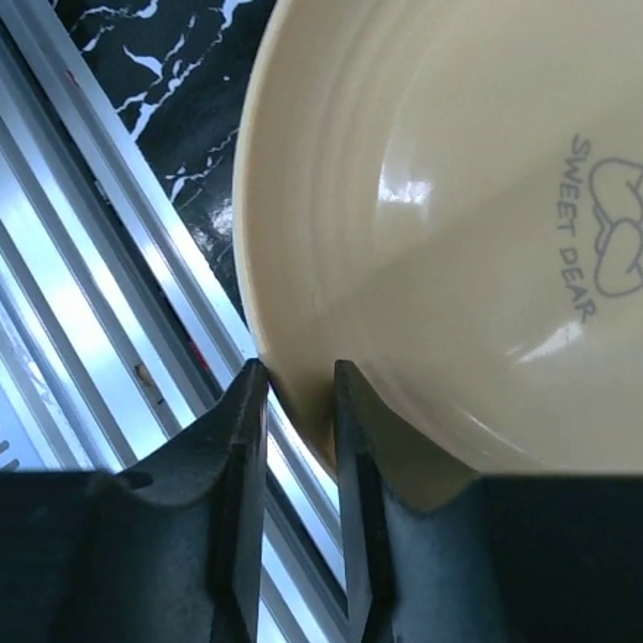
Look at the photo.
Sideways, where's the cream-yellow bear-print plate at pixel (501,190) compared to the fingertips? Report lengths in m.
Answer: About 0.053 m right.
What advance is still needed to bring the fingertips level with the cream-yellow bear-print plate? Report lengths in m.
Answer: Close to 0.038 m.
